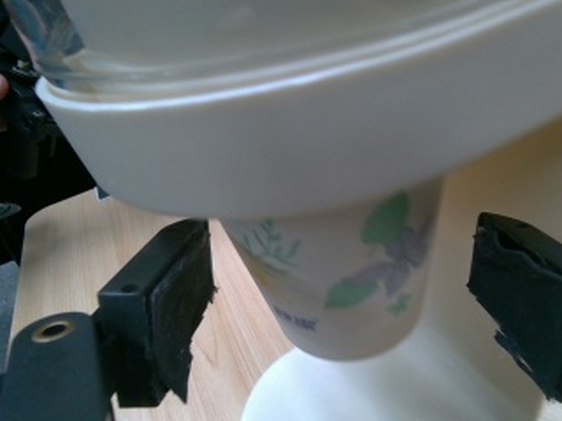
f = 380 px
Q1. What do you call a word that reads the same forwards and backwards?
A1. A palindrome

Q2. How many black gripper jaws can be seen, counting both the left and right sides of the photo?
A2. Two

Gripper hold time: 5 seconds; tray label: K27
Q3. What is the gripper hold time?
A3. 5 seconds

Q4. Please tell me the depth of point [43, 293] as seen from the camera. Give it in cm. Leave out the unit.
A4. 33.1

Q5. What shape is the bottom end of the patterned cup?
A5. Round

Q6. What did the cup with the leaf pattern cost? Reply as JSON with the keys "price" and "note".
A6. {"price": null, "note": "The photo doesn't show what it cost, so I can't tell."}

